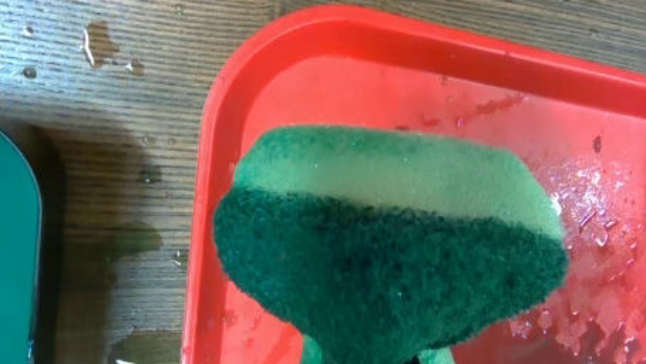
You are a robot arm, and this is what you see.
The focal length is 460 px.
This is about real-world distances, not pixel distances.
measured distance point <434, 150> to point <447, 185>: 0.7 centimetres
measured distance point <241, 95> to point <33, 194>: 7.6 centimetres
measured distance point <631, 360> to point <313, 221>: 24.2 centimetres
